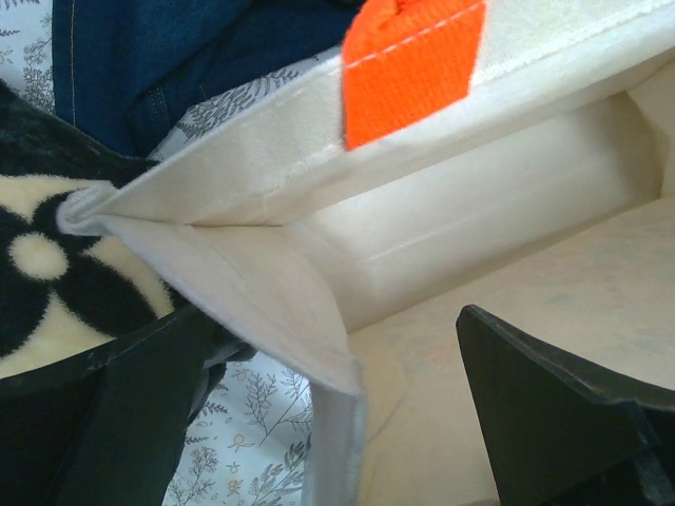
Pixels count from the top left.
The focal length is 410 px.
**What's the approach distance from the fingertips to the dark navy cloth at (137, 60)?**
18.0 cm

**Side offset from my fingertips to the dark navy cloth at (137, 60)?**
12.4 cm left

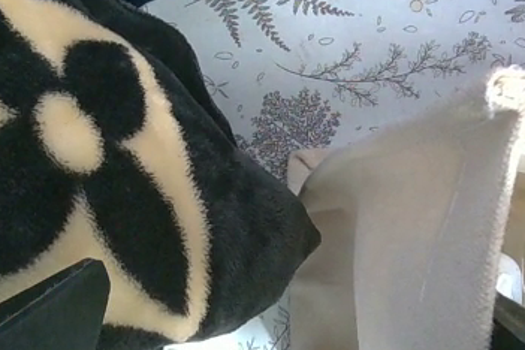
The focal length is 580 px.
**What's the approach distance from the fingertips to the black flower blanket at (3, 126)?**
2.8 cm

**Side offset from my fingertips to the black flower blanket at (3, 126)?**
6.5 cm left

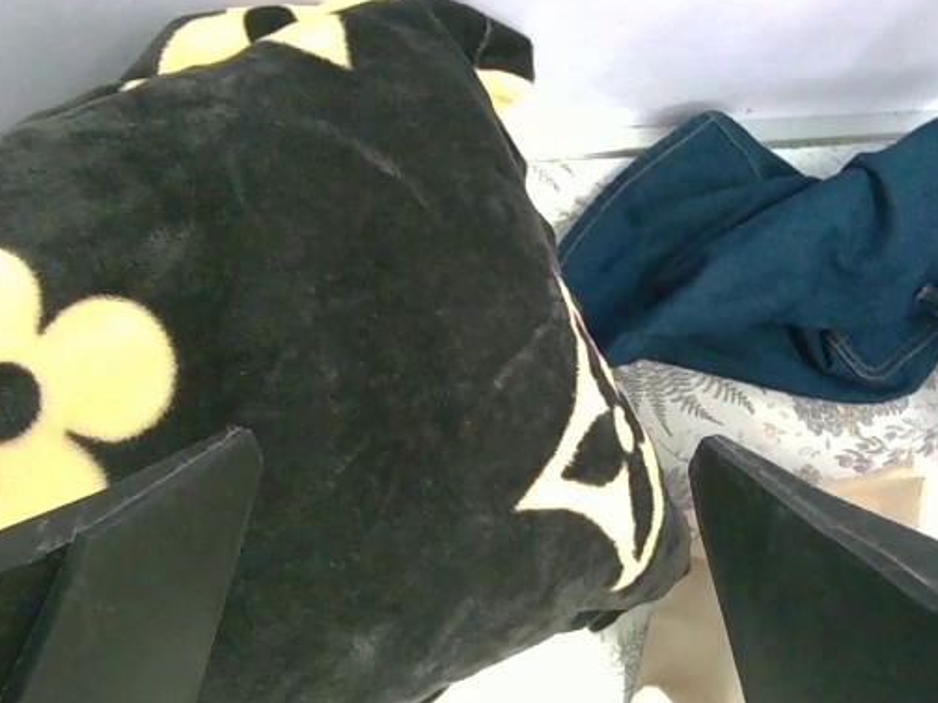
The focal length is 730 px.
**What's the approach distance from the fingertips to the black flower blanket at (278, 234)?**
12.9 cm

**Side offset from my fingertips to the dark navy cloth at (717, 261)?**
16.2 cm right

